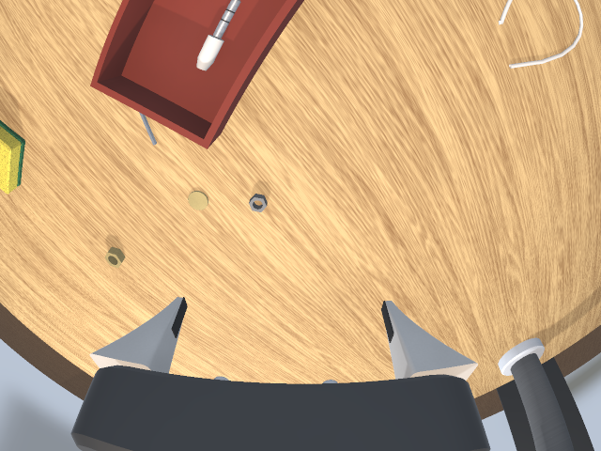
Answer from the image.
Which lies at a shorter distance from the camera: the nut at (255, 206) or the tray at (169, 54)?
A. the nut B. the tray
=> B. the tray
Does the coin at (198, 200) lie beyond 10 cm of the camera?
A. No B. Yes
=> B. Yes
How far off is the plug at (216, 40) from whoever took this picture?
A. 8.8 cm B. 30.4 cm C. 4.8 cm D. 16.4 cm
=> D. 16.4 cm
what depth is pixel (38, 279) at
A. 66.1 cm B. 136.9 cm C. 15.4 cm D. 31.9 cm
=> D. 31.9 cm
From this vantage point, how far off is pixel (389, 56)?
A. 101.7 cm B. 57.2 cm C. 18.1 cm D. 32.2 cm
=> C. 18.1 cm
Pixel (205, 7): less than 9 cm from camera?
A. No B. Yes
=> A. No
